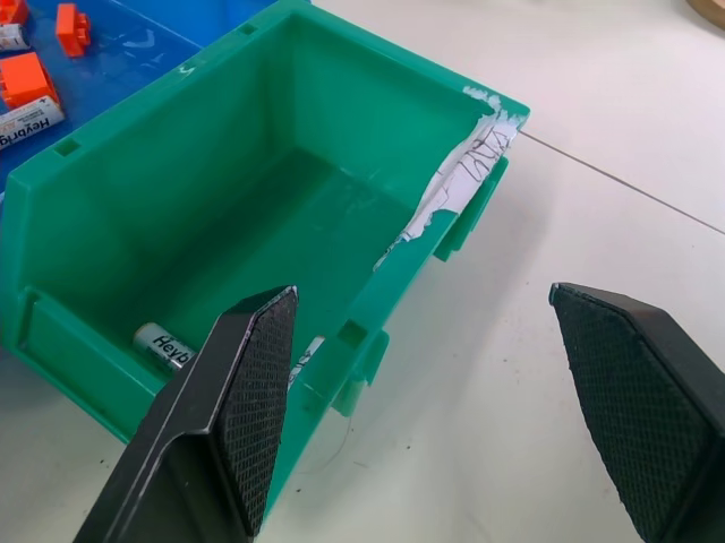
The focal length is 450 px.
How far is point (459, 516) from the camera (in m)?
0.178
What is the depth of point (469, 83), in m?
0.197
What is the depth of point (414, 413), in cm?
19.8
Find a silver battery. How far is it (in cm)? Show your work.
Position in the image: (152, 339)
Opposite edges: (155, 358), (171, 335)
Apparent size = √((171 - 155)² + (358 - 335)²) = 28 px
True size ≈ 1.2 cm
Depth = focal length · true size / apparent size = 450 · 1.2 / 28 = 19.3 cm
